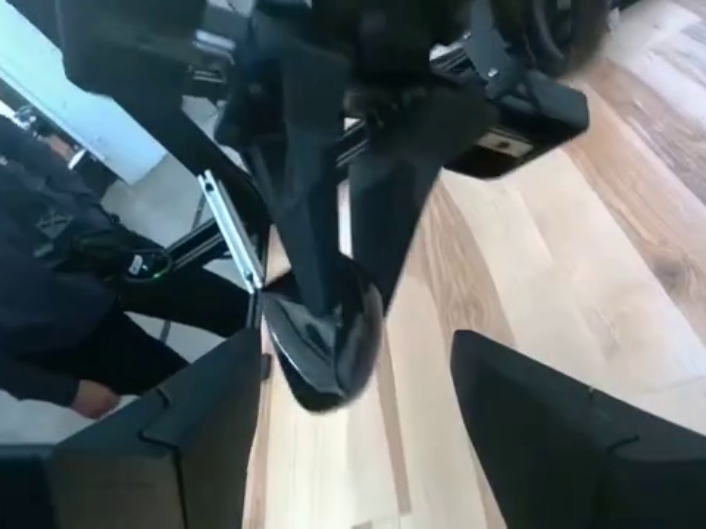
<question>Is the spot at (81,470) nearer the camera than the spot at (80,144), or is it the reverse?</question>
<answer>the spot at (81,470)</answer>
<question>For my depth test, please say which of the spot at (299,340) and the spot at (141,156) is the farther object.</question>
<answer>the spot at (141,156)</answer>
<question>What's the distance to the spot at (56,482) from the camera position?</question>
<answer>3.4 centimetres</answer>
